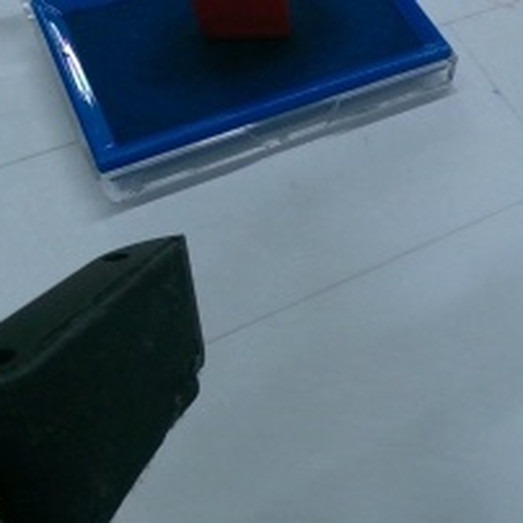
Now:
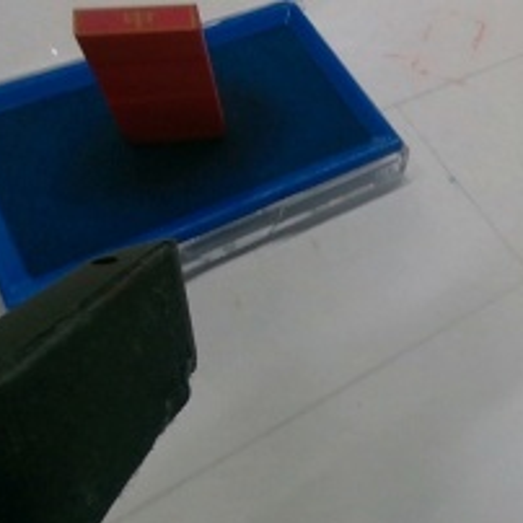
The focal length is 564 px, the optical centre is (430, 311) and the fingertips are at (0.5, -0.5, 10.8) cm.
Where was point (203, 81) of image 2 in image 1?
out of view
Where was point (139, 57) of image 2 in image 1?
out of view
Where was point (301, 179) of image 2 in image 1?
[355, 77]
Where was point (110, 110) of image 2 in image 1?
[190, 2]
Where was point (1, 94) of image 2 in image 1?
out of view
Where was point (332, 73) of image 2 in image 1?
out of view
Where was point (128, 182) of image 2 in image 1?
[202, 71]
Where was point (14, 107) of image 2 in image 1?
[106, 3]
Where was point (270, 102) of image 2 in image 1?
[331, 9]
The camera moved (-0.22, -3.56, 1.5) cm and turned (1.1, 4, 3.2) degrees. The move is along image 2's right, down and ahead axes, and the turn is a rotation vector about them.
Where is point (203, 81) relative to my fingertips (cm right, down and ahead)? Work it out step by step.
Match in image 1: out of view, so can't triangulate
Estimated depth ≈ 17.3 cm
Right of the camera = (x − centre x) × depth ÷ focal length = (203 − 430) × 17.3 ÷ 564 = -7.0 cm
Down from the camera = (y − centre y) × depth ÷ focal length = (81 − 311) × 17.3 ÷ 564 = -7.1 cm
From the fingertips = (right, down, depth) − fingertips = (-7.0, -7.1, 17.3) − (0.5, -0.5, 10.8) = (-7.5, -6.6, 6.5) cm
Between the fingers? no
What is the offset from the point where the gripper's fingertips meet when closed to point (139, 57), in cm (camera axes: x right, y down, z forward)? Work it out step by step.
Match in image 1: out of view, so can't triangulate
Estimated depth ≈ 16.1 cm
Right of the camera = (x − centre x) × depth ÷ focal length = (139 − 430) × 16.1 ÷ 564 = -8.3 cm
Down from the camera = (y − centre y) × depth ÷ focal length = (57 − 311) × 16.1 ÷ 564 = -7.3 cm
From the fingertips = (right, down, depth) − fingertips = (-8.3, -7.3, 16.1) − (0.5, -0.5, 10.8) = (-8.8, -6.8, 5.3) cm
Between the fingers? no
